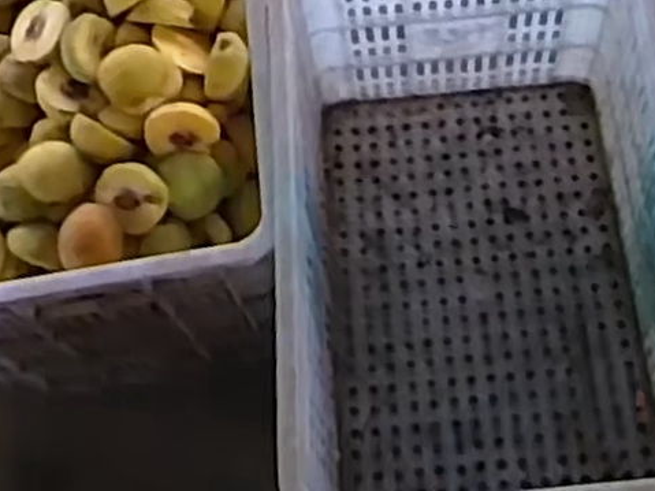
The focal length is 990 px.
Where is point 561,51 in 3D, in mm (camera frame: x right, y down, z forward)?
(255, -211, 1051)

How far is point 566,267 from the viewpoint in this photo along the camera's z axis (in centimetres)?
102.6

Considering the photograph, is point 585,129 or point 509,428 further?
point 585,129

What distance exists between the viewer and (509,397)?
0.993m

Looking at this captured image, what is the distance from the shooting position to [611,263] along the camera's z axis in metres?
1.016

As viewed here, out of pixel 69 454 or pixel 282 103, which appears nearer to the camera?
pixel 282 103

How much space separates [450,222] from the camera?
1065 mm

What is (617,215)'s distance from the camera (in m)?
1.026

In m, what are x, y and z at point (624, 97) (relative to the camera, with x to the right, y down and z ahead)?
(0.292, -0.145, 0.950)

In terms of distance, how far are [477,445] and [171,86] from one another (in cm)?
44.9

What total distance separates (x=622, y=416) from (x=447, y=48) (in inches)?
16.39

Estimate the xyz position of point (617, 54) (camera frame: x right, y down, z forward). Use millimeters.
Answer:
(292, -192, 968)

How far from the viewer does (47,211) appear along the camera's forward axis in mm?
856

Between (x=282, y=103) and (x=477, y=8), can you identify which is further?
(x=477, y=8)

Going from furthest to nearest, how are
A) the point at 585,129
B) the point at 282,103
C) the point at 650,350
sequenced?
the point at 585,129 → the point at 650,350 → the point at 282,103

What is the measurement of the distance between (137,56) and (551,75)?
0.476 metres

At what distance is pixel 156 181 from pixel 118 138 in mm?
61

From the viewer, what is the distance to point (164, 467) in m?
1.026

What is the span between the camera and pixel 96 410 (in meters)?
1.045

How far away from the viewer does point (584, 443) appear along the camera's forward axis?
0.965 m

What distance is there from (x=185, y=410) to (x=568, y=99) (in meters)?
0.533

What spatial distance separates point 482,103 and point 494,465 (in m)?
0.398

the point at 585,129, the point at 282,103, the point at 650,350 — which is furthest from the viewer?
the point at 585,129
